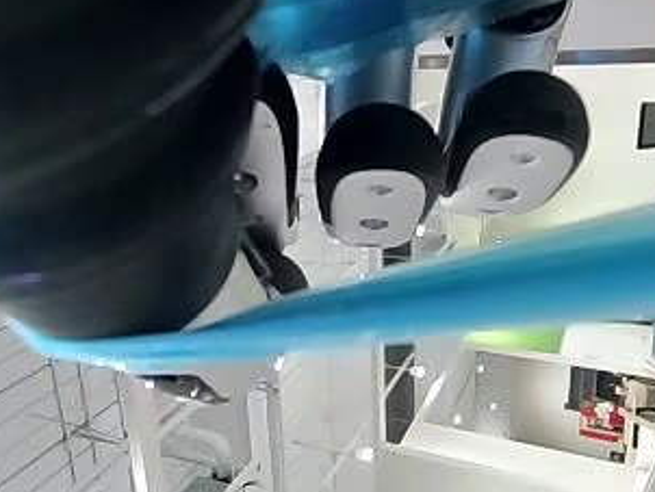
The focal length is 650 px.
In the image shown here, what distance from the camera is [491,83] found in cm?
11.4

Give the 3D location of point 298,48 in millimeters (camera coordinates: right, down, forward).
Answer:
(-5, -30, 98)

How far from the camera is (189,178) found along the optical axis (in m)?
0.07

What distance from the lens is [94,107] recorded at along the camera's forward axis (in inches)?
2.16

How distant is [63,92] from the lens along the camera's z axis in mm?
53

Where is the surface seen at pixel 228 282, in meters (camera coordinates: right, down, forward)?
(-0.017, 0.006, 0.110)

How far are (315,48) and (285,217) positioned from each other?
0.04 meters

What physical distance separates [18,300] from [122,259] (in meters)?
0.01

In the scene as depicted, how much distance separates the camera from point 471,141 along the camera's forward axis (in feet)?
0.38

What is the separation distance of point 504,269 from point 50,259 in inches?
1.72

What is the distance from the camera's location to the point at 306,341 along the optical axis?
67 millimetres

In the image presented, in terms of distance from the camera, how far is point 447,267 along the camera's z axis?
0.06 m

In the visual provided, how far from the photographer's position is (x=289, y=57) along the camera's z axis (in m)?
0.10

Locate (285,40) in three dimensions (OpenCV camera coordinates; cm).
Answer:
(-0.6, -3.0, 9.5)

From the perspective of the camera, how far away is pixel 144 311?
0.08 m

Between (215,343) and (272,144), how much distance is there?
0.04 metres

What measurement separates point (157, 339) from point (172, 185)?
0.02 metres
